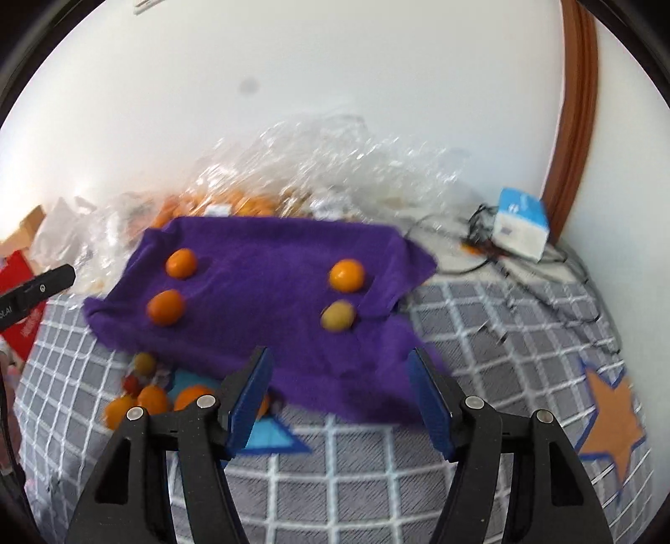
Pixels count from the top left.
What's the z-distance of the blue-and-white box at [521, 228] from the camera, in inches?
Roughly 11.9 in.

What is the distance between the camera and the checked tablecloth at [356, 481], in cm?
It's about 14.2 cm away.

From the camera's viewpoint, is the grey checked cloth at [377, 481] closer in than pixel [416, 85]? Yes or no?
Yes

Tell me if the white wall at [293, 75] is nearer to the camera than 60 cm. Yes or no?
Yes

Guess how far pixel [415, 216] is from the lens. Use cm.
That's 36.3 cm.

